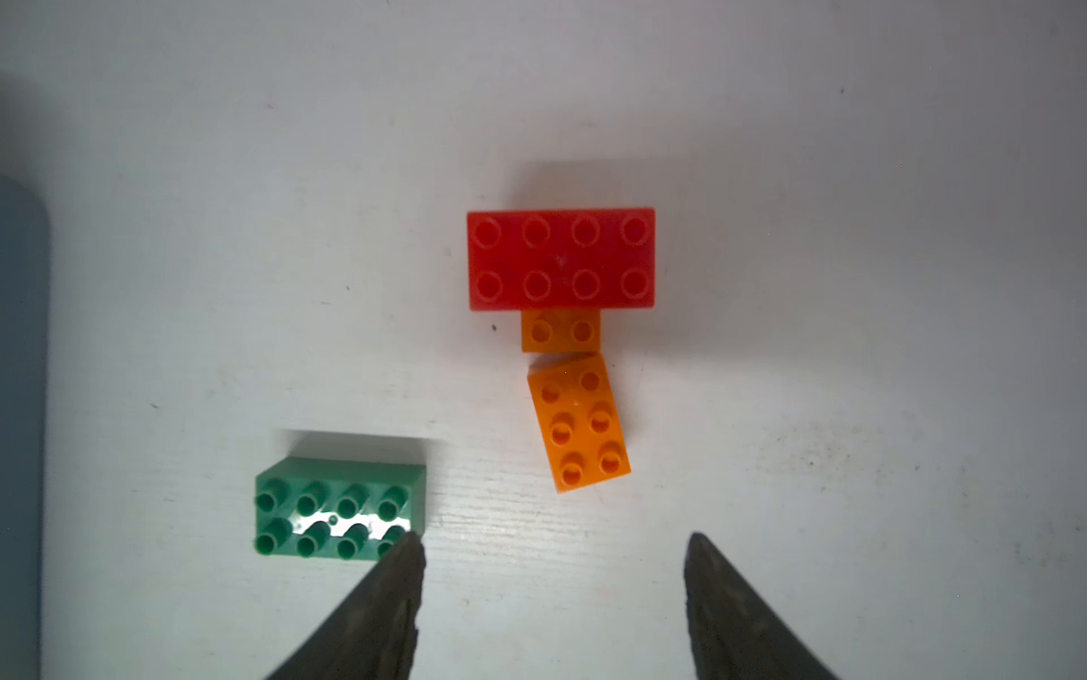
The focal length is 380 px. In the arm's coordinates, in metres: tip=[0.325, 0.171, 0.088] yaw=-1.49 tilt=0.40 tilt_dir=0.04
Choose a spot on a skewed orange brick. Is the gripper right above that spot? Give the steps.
Skewed orange brick: pixel (578, 422)
Spot straight below the gripper: (545, 460)
Error right in the image ≈ 0.014 m
Error up in the image ≈ 0.015 m
Image right, in the arm's axes = (cos(yaw), sin(yaw)) = (cos(-1.49), sin(-1.49)) = (0.081, -0.997)
Image up, in the arm's axes = (-sin(yaw), cos(yaw)) = (0.997, 0.081)
Move = error right × image right + error up × image up = 0.014 × (0.081, -0.997) + 0.015 × (0.997, 0.081) = (0.016, -0.013) m
Target = tip + move = (0.325, 0.171) + (0.016, -0.013) = (0.341, 0.158) m
Length of the move = √(0.016² + (-0.013)²) = 0.021 m
Lined up (within 0.02 m)? 0.021 ≥ 0.02, so no
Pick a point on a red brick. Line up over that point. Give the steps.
Red brick: pixel (563, 260)
Spot straight below the gripper: (545, 460)
Error right in the image ≈ 0.006 m
Error up in the image ≈ 0.073 m
Image right, in the arm's axes = (cos(yaw), sin(yaw)) = (cos(-1.49), sin(-1.49)) = (0.081, -0.997)
Image up, in the arm's axes = (-sin(yaw), cos(yaw)) = (0.997, 0.081)
Move = error right × image right + error up × image up = 0.006 × (0.081, -0.997) + 0.073 × (0.997, 0.081) = (0.073, 0.000) m
Target = tip + move = (0.325, 0.171) + (0.073, 0.000) = (0.398, 0.171) m
Length of the move = √(0.073² + 0.000²) = 0.073 m
Already lined up (within 0.02 m)? 0.073 ≥ 0.02, so no
